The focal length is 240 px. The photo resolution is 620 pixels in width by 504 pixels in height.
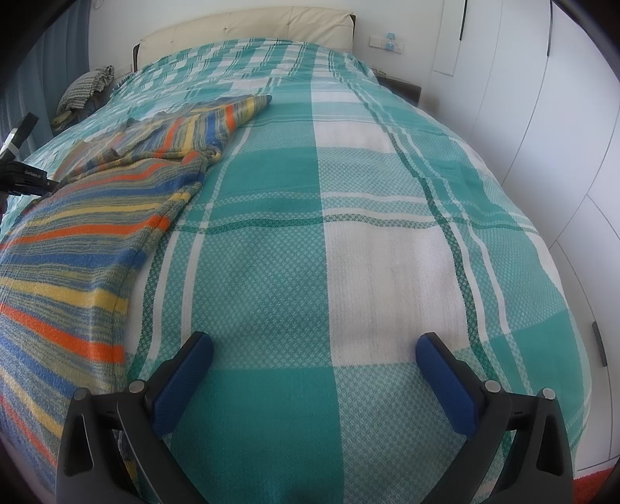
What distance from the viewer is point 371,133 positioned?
0.692ft

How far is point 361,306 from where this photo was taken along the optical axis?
0.099m

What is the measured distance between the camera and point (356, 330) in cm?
9.3

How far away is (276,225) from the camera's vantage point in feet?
0.410

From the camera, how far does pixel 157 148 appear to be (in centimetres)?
19.6

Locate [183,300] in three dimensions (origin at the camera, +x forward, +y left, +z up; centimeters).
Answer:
(9.5, 5.9, -1.6)

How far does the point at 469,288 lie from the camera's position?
0.104m

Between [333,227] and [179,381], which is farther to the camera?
[333,227]

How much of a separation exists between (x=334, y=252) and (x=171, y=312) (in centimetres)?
8.2

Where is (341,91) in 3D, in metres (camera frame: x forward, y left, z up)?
(0.333, -0.048, 0.302)

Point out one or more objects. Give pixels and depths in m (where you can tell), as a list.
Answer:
- dark nightstand [399,87]: 1.100 m
- padded headboard [248,23]
- sweater [97,232]

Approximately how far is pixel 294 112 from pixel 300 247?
227 mm

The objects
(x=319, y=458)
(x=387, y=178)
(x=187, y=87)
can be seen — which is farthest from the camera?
(x=187, y=87)

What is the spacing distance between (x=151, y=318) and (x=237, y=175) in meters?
0.116

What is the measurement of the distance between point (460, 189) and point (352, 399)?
0.567 feet

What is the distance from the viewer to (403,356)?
0.087m

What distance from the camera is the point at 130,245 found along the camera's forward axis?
102 millimetres

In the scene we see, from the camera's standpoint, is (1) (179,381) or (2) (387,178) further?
(2) (387,178)
